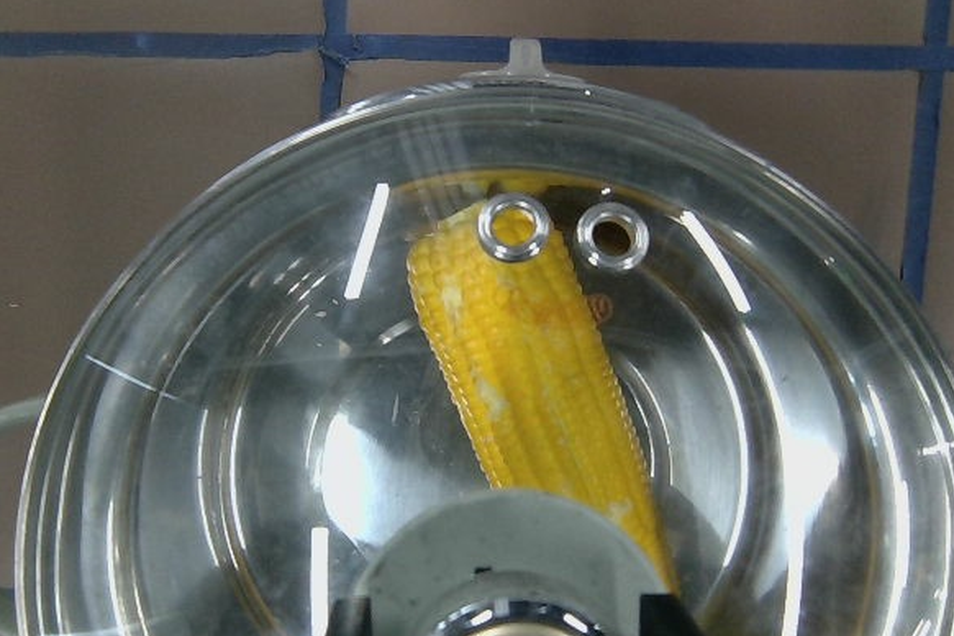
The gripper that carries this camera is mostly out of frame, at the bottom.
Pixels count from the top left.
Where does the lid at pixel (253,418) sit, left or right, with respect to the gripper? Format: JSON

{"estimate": "left"}

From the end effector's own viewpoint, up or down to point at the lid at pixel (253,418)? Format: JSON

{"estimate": "up"}

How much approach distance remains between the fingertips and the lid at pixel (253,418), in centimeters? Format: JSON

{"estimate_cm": 10.5}

